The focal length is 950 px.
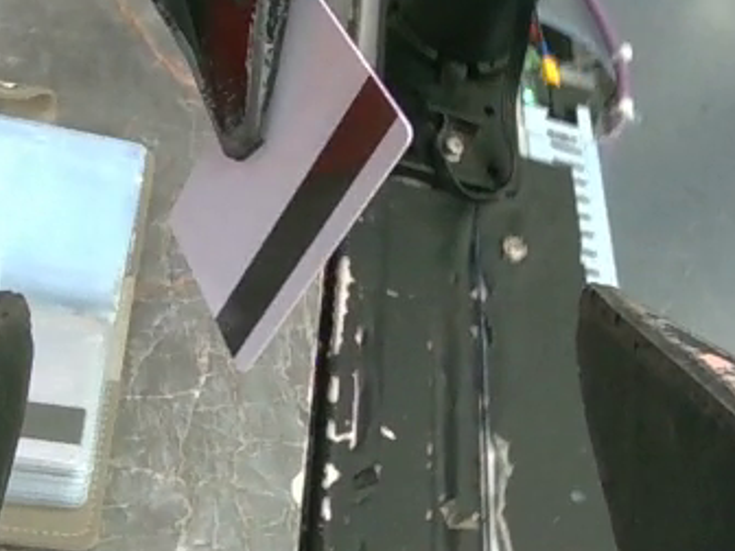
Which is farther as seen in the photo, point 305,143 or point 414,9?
point 414,9

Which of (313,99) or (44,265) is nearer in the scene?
(313,99)

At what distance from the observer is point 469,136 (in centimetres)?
44.1

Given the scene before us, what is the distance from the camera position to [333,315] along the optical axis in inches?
14.65

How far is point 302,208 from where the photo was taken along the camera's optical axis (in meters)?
0.209

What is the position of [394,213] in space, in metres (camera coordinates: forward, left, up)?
(0.414, -0.011, 0.028)

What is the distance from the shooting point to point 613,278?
0.430 m

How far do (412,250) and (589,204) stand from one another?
10.2cm

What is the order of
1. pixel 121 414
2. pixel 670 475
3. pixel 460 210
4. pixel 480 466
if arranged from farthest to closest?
pixel 460 210
pixel 480 466
pixel 121 414
pixel 670 475

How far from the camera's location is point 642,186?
1.557ft

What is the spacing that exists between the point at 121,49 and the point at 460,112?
15.9 centimetres

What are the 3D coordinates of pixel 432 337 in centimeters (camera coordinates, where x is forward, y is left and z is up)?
(38.2, -2.5, -2.4)

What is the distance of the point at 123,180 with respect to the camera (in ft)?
1.109

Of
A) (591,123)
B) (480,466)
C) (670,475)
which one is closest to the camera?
(670,475)

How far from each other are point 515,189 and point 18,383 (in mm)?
325

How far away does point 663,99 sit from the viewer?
524 millimetres

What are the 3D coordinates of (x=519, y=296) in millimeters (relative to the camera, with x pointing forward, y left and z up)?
(405, -63, -8)

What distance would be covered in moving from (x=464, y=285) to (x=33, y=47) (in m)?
0.213

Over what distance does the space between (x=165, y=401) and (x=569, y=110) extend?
274 mm

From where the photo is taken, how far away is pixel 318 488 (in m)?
0.332

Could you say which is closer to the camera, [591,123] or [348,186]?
[348,186]

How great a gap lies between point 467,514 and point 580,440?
6.0cm

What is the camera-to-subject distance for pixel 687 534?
0.110 m
